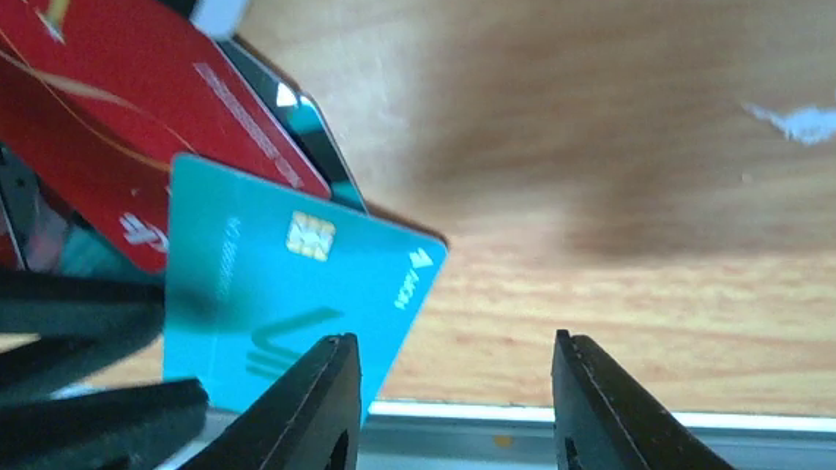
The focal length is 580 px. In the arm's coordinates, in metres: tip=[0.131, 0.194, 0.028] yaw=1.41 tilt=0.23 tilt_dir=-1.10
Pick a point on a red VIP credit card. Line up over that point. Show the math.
Red VIP credit card: at (107, 85)
Spot straight below the gripper: (478, 269)
Offset right in the image ≈ -0.066 m
Offset up in the image ≈ 0.037 m
Image right, in the arm's axes = (cos(yaw), sin(yaw)) = (cos(1.41), sin(1.41)) = (0.160, 0.987)
Image up, in the arm's axes = (-sin(yaw), cos(yaw)) = (-0.987, 0.160)
Move = offset right × image right + offset up × image up = -0.066 × (0.160, 0.987) + 0.037 × (-0.987, 0.160) = (-0.047, -0.059) m
Target = tip + move = (0.131, 0.194) + (-0.047, -0.059) = (0.084, 0.135) m
Distance to move = √((-0.047)² + (-0.059)²) = 0.075 m
Lined up before moving (within 0.02 m)? 0.075 ≥ 0.02, so no
